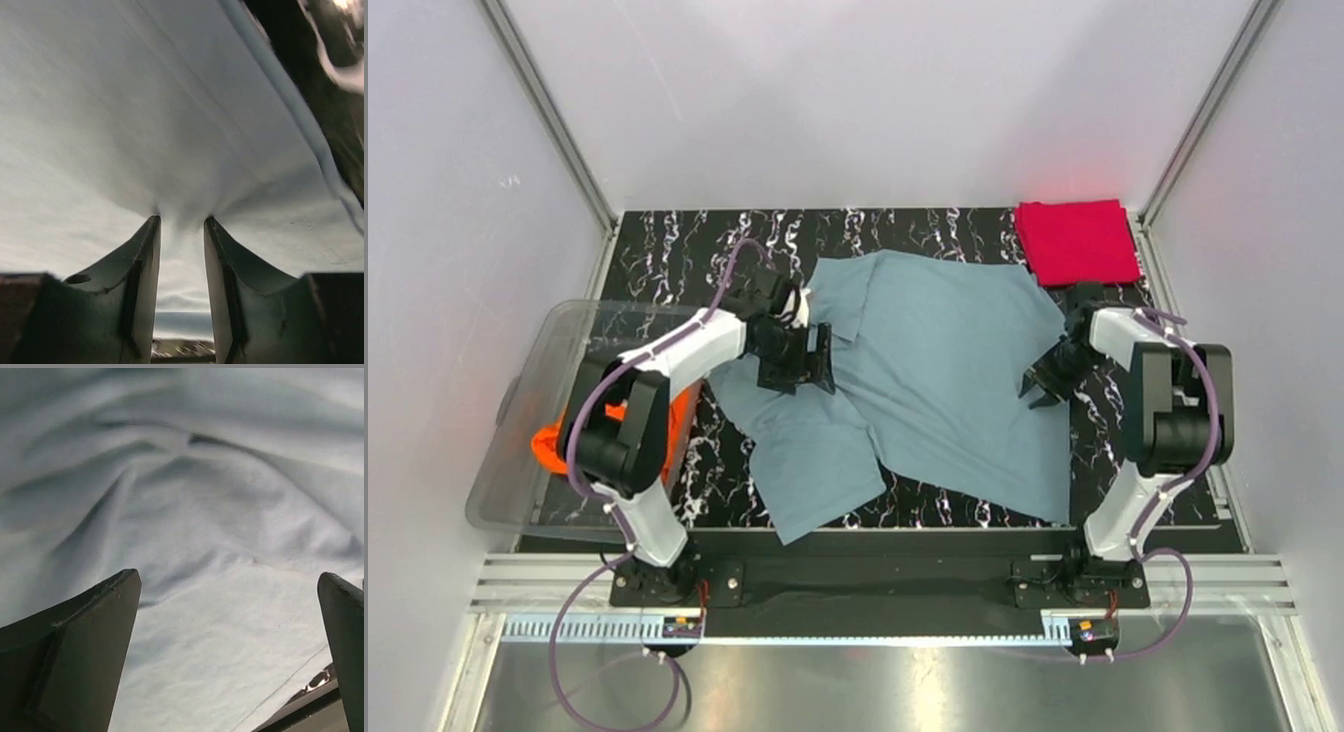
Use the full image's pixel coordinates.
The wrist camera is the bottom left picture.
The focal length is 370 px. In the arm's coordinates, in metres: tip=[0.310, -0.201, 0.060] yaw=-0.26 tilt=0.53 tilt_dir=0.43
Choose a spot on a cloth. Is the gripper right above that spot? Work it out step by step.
Cloth: pixel (232, 490)
Spot straight below the gripper: (190, 524)
Offset right in the image ≈ 0.023 m
Offset up in the image ≈ 0.015 m
Image right, in the arm's axes = (cos(yaw), sin(yaw)) = (cos(-0.26), sin(-0.26)) = (0.966, -0.257)
Image up, in the arm's axes = (-sin(yaw), cos(yaw)) = (0.257, 0.966)
Move = offset right × image right + offset up × image up = 0.023 × (0.966, -0.257) + 0.015 × (0.257, 0.966) = (0.026, 0.009) m
Target = tip + move = (0.310, -0.201) + (0.026, 0.009) = (0.336, -0.192) m
Length of the move = √(0.026² + 0.009²) = 0.028 m
Lined up (within 0.02 m)? 0.028 ≥ 0.02, so no
